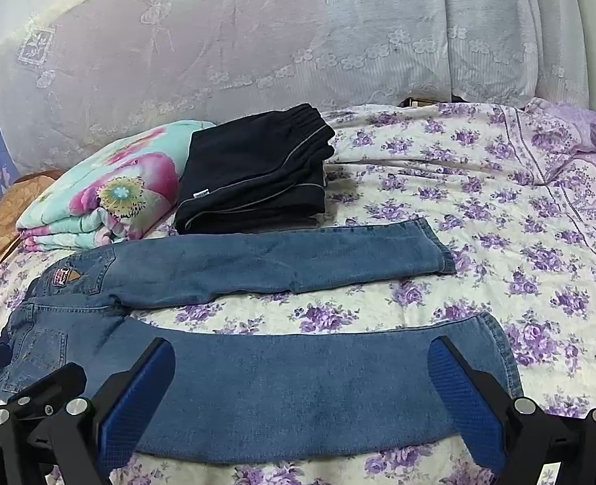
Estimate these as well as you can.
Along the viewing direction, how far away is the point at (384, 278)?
approximately 36.5 cm
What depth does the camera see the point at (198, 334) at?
approximately 32.5 cm
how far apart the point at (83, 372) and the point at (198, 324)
approximately 22.0 cm
